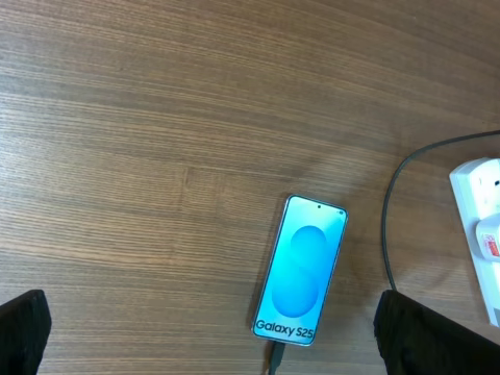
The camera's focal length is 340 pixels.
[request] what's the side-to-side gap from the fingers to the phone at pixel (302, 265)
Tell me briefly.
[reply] About 3.4 inches to the right.
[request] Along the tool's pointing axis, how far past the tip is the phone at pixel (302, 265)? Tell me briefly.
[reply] 7.9 inches.
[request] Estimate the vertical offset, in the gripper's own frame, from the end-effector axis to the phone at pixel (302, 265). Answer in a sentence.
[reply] It's 5.8 inches down.
